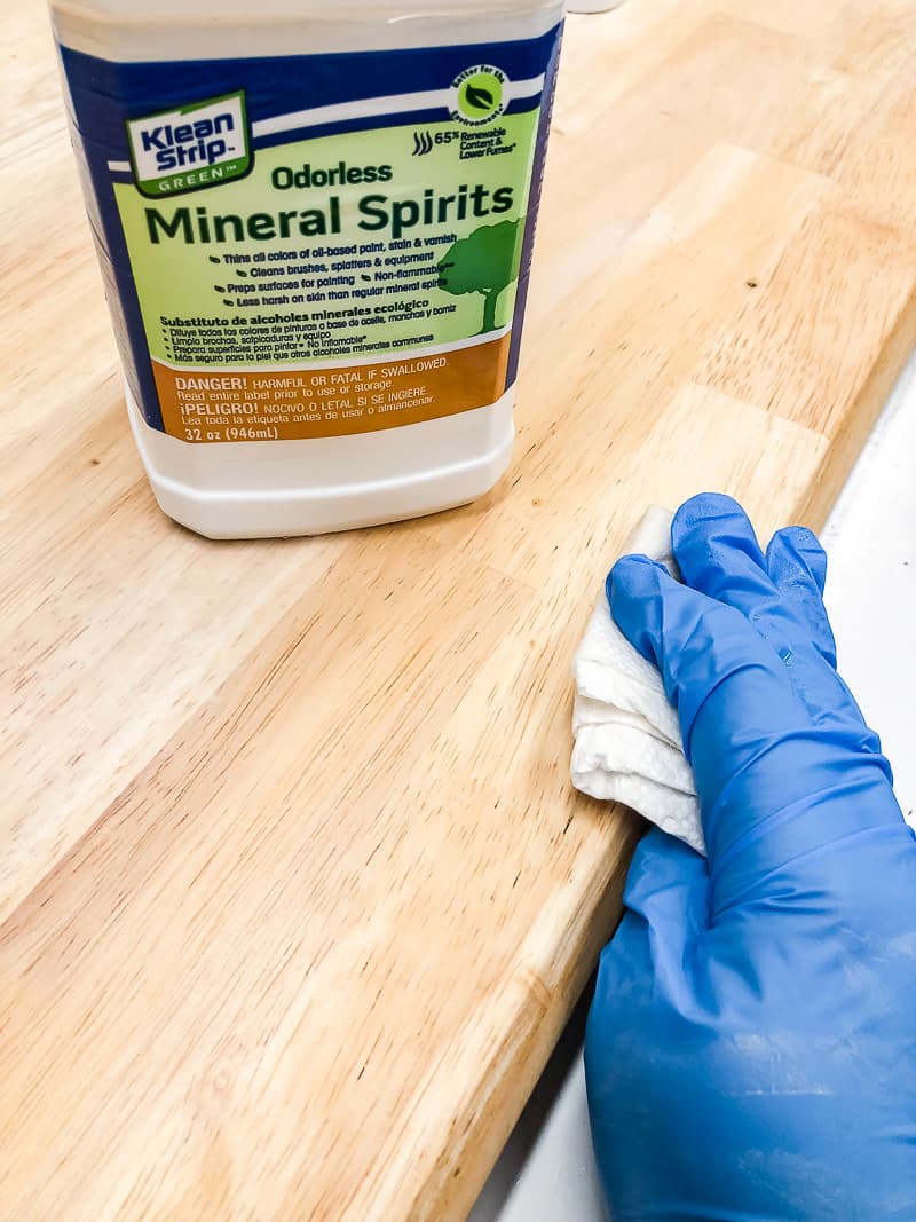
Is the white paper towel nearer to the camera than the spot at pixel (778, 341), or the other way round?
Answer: the white paper towel
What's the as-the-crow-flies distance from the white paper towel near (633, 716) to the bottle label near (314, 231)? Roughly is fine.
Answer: 15 cm
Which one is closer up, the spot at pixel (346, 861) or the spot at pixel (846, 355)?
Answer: the spot at pixel (346, 861)
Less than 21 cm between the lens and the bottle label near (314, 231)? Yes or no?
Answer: no
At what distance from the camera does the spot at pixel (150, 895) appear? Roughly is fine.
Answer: 34 cm
